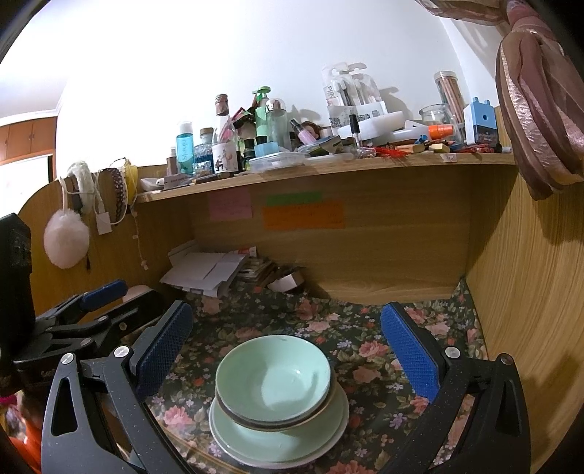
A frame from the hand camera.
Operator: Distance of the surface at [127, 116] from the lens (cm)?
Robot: Roughly 69.2 cm
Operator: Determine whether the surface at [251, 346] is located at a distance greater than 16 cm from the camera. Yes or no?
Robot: Yes
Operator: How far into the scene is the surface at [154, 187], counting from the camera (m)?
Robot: Roughly 0.449 m
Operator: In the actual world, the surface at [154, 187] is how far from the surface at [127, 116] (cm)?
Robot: Roughly 62.4 cm
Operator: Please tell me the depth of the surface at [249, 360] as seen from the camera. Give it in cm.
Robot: Roughly 29.5 cm
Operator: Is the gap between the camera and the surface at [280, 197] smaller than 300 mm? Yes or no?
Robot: No
